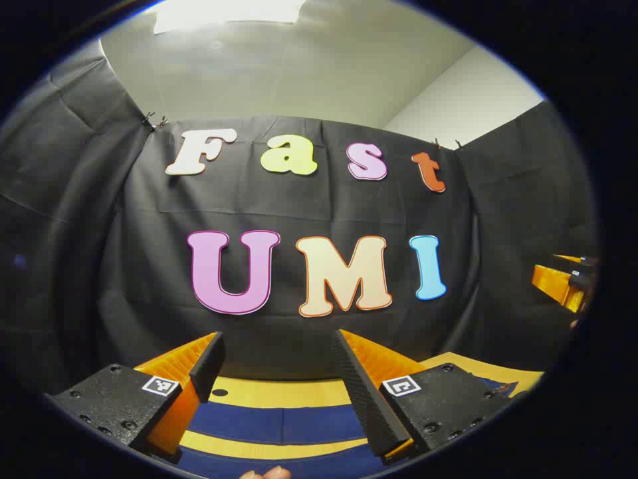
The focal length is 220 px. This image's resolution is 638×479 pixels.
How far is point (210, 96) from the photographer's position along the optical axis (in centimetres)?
139.9

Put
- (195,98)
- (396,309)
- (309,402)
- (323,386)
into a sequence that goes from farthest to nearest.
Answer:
(195,98) → (396,309) → (323,386) → (309,402)

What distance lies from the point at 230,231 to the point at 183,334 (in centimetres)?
46.7

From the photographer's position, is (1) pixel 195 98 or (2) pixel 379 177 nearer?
(2) pixel 379 177

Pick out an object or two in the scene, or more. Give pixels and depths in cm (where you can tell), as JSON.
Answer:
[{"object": "pale yellow wooden table", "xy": [282, 392], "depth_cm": 53.3}, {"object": "black cloth booth wall", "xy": [135, 219], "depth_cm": 59.7}, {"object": "dark blue denim jeans", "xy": [275, 422]}]

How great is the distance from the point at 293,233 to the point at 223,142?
0.562 meters

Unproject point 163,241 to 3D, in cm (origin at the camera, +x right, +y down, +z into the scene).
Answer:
(-54.7, 0.4, 61.1)

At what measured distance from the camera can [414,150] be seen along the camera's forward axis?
1003 millimetres

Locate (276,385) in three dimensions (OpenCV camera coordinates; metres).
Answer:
(-0.122, 0.595, 0.585)

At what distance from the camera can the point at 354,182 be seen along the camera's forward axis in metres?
0.849

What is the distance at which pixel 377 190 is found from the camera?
854 millimetres

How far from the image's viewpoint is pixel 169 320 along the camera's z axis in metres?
0.570

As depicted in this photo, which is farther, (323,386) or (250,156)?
(250,156)

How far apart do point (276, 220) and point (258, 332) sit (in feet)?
1.451

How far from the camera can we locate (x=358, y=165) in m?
0.899

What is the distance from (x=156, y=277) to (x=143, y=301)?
13.0 cm

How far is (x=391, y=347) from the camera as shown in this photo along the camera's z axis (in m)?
0.727

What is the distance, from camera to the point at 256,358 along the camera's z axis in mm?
622
